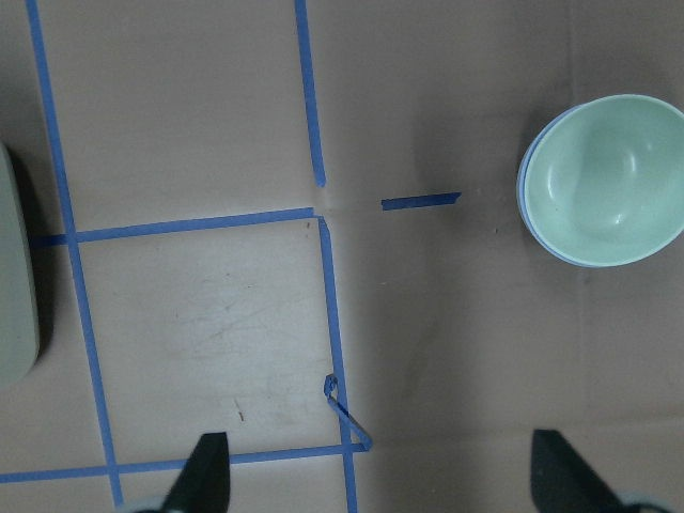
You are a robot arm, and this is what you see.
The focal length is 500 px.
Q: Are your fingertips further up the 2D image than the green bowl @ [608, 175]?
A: No.
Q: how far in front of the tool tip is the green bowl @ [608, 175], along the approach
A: Estimated 29.0 cm.
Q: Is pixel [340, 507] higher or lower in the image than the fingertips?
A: In the image, pixel [340, 507] appears lower than the fingertips.
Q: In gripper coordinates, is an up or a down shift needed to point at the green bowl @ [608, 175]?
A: It's up in the gripper's frame.
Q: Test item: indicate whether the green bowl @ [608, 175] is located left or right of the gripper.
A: Should be right.
